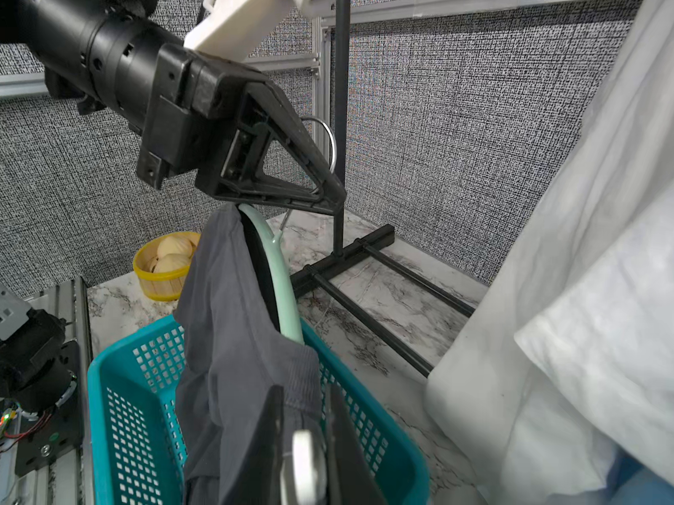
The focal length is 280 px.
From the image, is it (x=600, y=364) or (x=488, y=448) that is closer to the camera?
(x=600, y=364)

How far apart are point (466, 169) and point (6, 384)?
83.9cm

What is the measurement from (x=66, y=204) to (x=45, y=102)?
0.191m

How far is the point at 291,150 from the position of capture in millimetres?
157

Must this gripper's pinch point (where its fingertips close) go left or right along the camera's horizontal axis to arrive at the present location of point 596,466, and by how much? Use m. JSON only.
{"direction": "right", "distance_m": 0.196}

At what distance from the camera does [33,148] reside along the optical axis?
0.477 metres

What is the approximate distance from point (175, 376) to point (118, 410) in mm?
102

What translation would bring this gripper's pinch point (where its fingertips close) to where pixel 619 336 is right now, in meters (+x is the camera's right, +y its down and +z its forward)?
(0.123, -0.017, 0.032)

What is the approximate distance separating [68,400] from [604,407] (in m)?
0.603

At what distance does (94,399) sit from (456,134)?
29.37 inches

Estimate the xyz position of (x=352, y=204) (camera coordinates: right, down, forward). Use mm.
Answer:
(45, -152, 956)

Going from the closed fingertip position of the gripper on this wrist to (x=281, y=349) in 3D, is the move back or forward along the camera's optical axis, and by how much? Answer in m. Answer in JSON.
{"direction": "forward", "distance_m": 0.024}

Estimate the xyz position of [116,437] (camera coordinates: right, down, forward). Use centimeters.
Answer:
(-24.5, 19.0, 28.9)

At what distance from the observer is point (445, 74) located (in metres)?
0.609

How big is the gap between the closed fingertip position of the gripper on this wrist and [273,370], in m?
0.028

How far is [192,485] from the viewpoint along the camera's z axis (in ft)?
0.996

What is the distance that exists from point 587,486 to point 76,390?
24.41 inches

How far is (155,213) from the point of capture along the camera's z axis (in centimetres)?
67.7

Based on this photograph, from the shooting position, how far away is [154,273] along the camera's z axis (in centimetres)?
53.9

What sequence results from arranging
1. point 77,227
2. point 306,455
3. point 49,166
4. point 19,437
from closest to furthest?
point 306,455 < point 19,437 < point 49,166 < point 77,227

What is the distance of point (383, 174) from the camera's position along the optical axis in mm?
819

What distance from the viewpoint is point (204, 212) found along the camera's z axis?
764mm

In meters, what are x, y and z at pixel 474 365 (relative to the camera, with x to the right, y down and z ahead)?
(0.181, 0.140, 0.406)

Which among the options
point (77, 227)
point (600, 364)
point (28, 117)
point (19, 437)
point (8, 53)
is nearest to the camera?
point (600, 364)

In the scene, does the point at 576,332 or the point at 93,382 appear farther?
the point at 93,382

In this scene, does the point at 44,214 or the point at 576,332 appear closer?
the point at 576,332

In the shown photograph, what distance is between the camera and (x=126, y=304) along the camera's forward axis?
564mm
